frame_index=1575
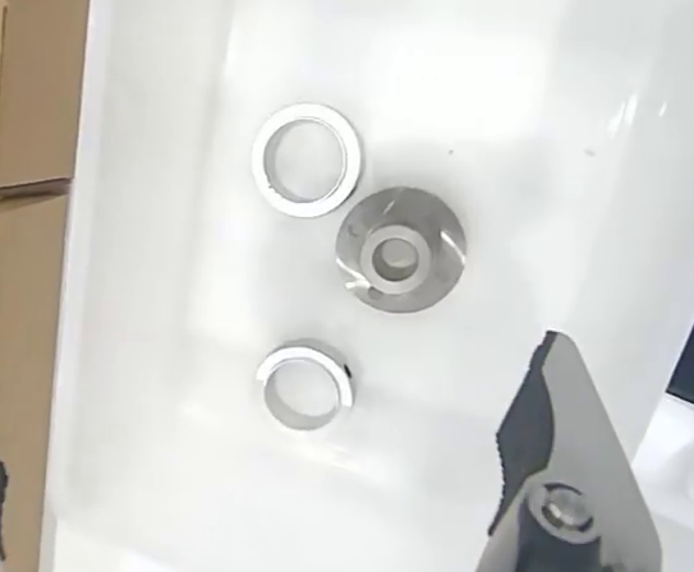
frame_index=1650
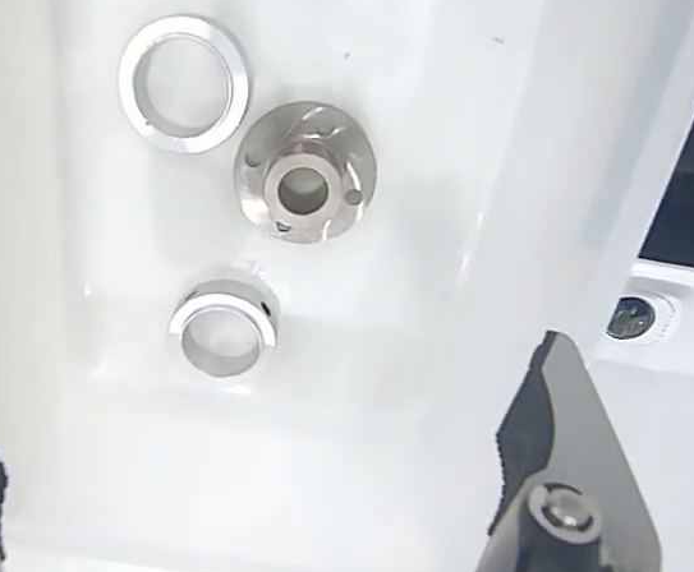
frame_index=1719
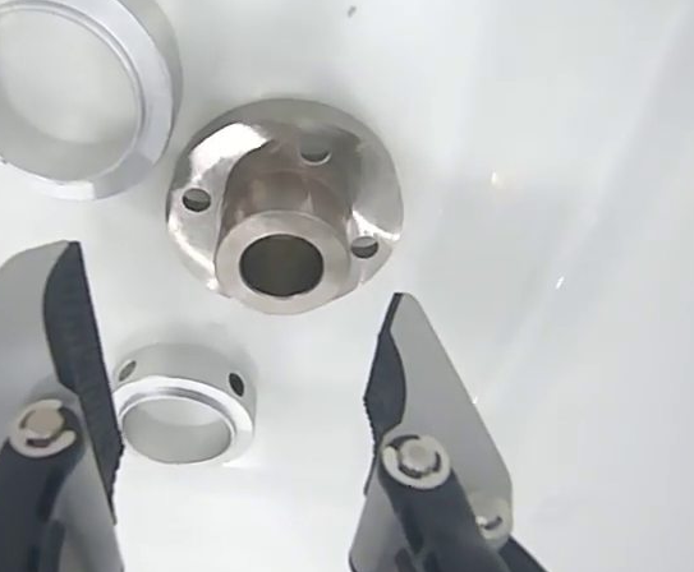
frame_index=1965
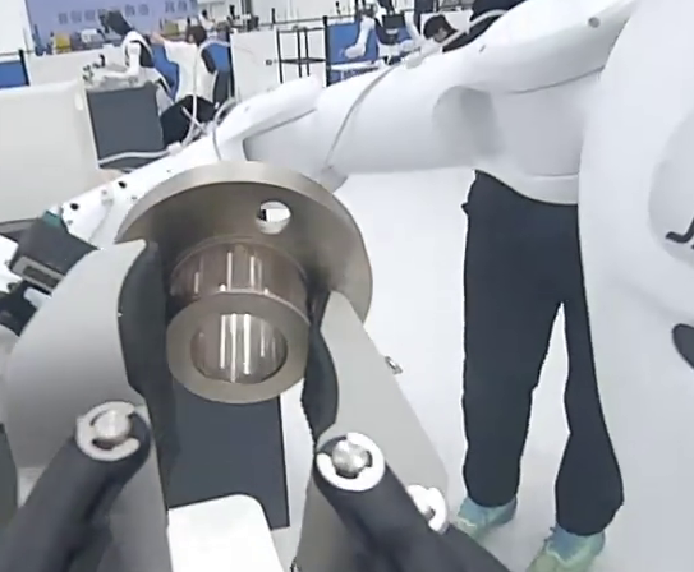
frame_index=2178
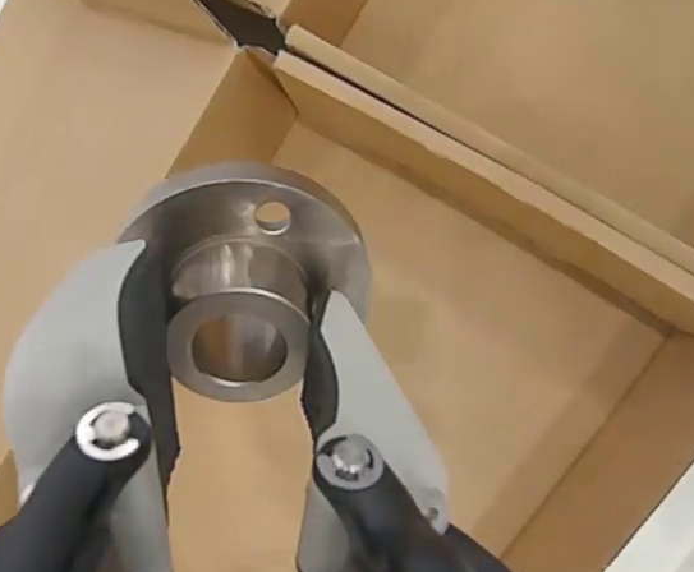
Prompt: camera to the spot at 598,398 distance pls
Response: 0.303 m

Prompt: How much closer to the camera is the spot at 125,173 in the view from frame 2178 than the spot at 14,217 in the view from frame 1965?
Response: 0.856 m

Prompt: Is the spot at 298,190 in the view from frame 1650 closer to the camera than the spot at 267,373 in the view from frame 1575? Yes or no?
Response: Yes

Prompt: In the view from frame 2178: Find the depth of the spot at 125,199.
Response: 0.266 m

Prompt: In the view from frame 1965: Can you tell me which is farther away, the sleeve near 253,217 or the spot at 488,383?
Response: The spot at 488,383

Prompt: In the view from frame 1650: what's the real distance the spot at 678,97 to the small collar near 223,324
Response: 0.200 m

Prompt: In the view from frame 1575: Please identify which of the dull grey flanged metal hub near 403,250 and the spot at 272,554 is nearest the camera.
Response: The dull grey flanged metal hub near 403,250

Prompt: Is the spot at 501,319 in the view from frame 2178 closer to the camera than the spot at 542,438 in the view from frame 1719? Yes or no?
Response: No

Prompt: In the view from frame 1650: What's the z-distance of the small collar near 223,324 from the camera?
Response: 0.280 m

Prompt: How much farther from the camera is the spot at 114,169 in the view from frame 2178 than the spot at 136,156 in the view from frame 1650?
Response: 0.038 m

